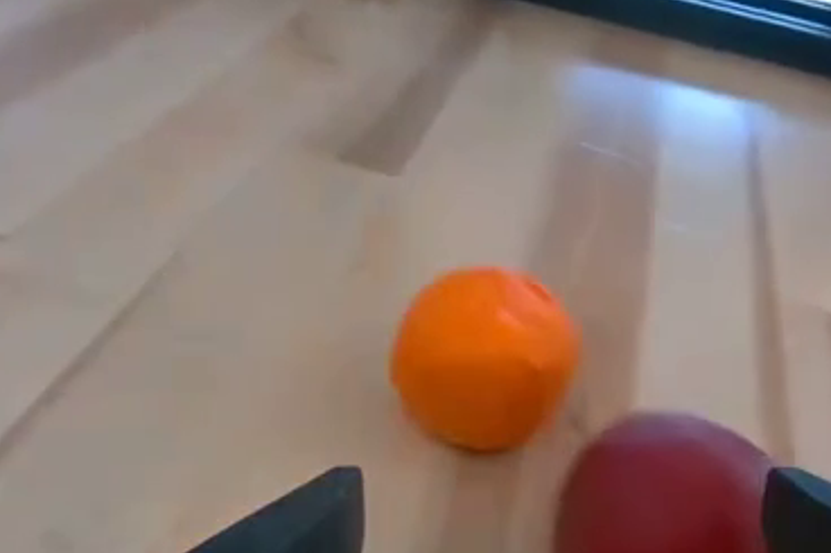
<question>Not the length, the width: how wide is the orange?</question>
<answer>40 millimetres</answer>
<question>I'd like to know which is nearer the camera: the orange or the pomegranate.</question>
<answer>The pomegranate</answer>
